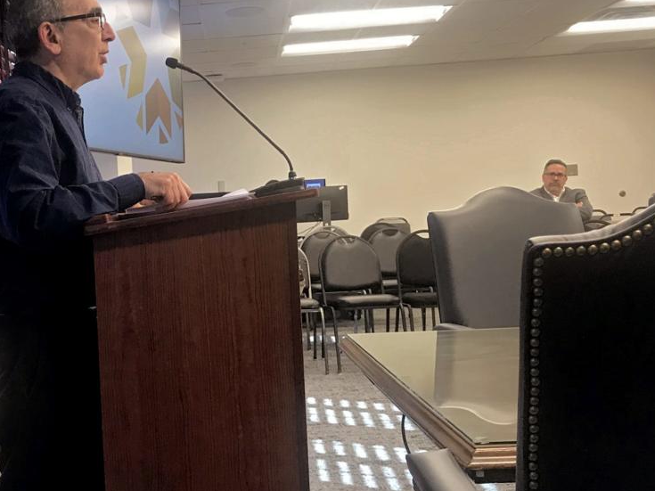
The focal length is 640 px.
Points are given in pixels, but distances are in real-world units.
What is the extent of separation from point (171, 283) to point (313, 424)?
7.94 ft

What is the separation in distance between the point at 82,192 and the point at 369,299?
3.67m

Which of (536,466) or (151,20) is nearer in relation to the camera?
(536,466)

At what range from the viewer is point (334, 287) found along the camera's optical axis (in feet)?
15.9

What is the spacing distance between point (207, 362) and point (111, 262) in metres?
0.23

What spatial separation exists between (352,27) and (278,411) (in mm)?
5702

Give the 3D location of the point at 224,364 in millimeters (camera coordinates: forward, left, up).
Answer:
(1088, 176, -203)

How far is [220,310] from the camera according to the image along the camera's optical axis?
109 centimetres

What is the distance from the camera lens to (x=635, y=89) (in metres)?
8.55

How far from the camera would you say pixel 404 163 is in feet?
27.7

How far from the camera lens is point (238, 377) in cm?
109

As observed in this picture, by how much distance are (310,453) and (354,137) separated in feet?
19.7

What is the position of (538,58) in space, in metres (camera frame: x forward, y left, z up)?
(8.47, -2.73, 2.42)

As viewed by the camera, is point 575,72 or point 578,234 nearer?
point 578,234

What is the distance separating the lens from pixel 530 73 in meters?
8.47

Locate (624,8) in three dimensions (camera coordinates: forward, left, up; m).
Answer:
(6.36, -2.86, 2.29)

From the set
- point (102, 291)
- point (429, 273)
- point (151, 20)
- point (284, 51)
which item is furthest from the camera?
point (284, 51)

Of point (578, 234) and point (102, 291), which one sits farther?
point (102, 291)

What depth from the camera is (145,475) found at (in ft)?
3.44

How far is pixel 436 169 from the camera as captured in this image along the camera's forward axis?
849 centimetres

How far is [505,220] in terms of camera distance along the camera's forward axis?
217cm

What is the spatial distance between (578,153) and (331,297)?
189 inches

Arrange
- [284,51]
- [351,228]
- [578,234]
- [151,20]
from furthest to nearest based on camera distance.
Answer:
1. [351,228]
2. [284,51]
3. [151,20]
4. [578,234]
